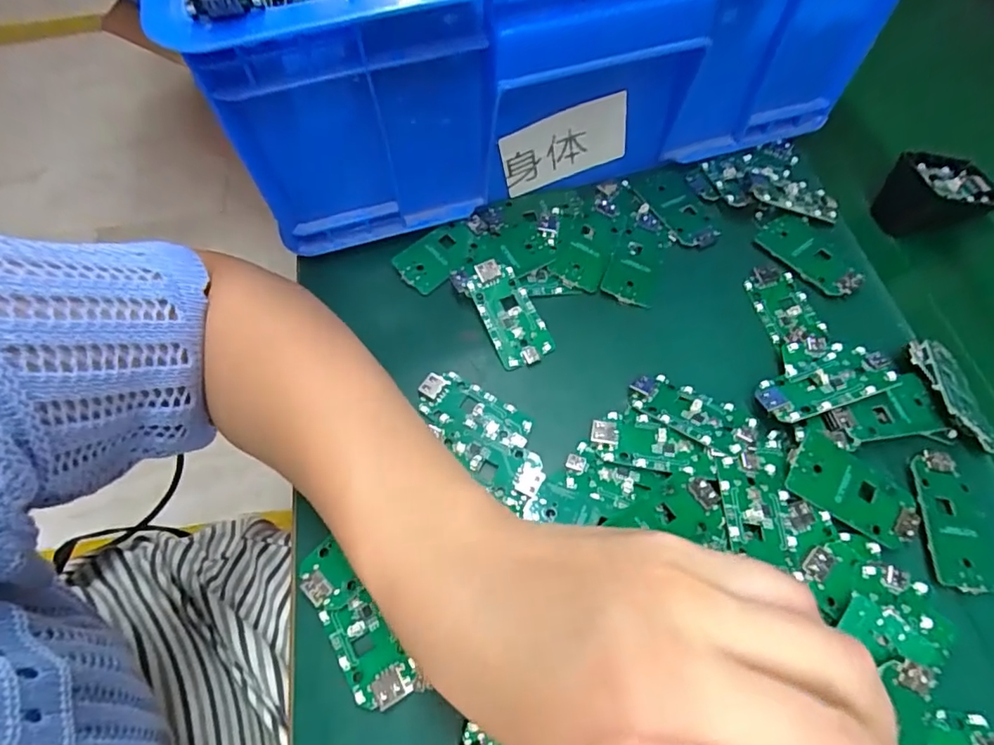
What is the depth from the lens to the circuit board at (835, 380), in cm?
27.9
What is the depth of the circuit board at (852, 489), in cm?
26.0
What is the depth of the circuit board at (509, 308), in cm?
31.7
